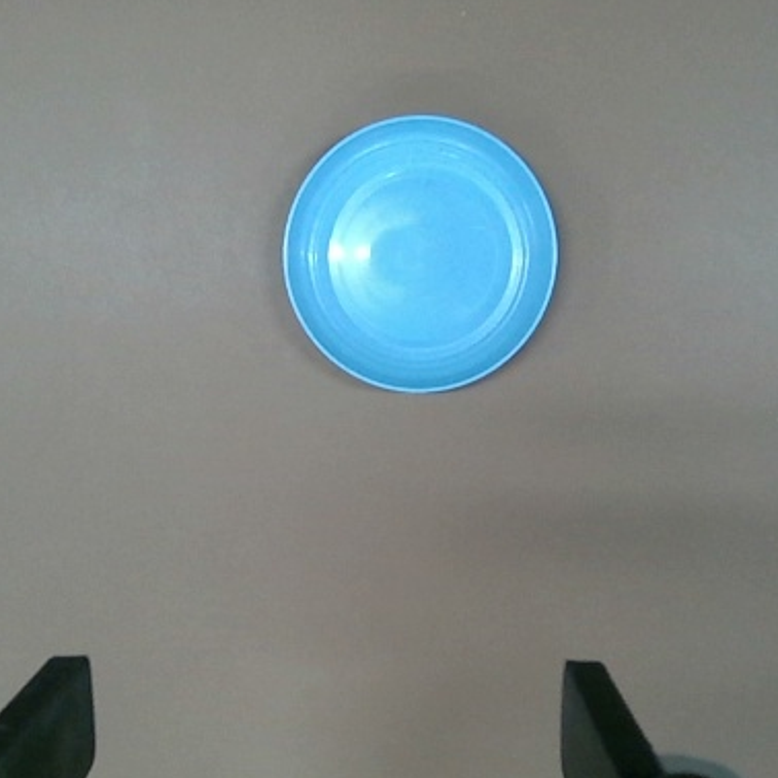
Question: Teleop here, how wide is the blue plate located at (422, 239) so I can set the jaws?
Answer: 0.200 m.

